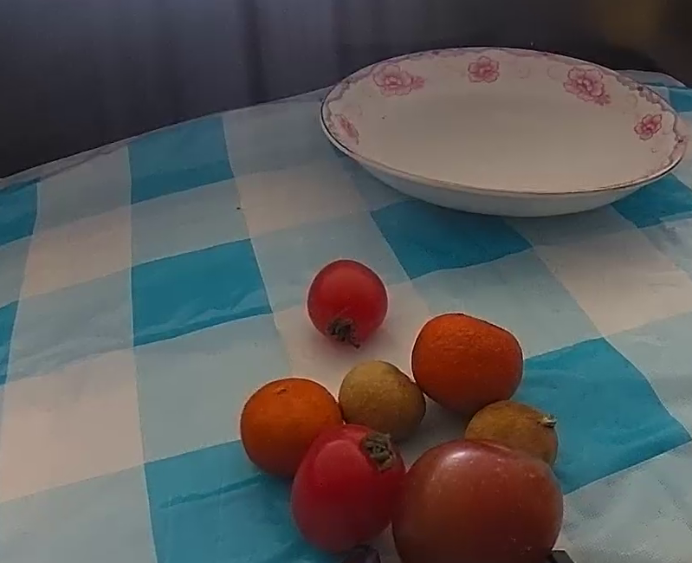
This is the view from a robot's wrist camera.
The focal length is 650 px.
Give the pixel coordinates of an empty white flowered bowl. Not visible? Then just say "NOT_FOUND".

(507, 132)

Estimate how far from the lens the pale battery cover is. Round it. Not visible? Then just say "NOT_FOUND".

NOT_FOUND

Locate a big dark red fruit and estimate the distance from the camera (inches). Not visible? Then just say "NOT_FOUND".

(476, 522), 5 inches

